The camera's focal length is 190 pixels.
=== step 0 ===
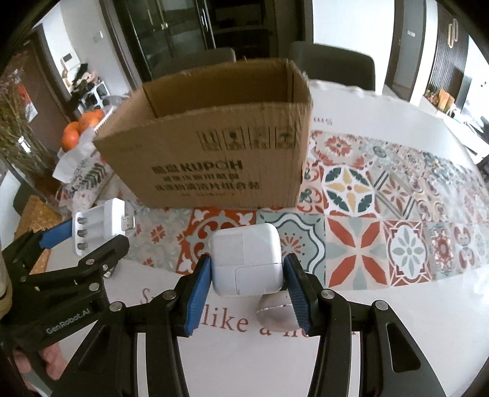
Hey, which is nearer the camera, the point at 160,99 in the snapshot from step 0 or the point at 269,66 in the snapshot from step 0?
point at 269,66 in the snapshot from step 0
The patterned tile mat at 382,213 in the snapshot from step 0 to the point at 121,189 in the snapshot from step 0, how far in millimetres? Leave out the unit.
460
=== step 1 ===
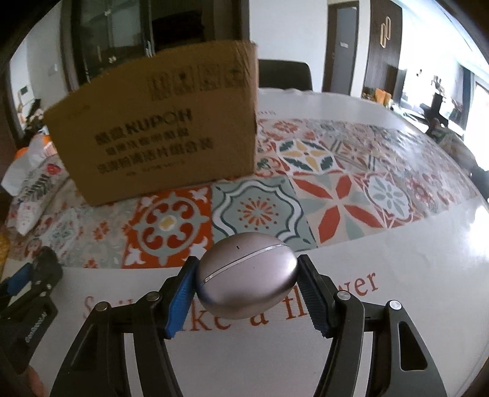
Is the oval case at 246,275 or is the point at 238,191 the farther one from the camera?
point at 238,191
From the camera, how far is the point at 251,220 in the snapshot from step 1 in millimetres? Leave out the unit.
179
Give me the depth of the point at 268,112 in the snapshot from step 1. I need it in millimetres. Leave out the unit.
381
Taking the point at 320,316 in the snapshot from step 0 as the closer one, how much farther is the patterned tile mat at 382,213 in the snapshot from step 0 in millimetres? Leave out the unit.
160
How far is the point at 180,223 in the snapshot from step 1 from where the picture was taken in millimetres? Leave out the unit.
179
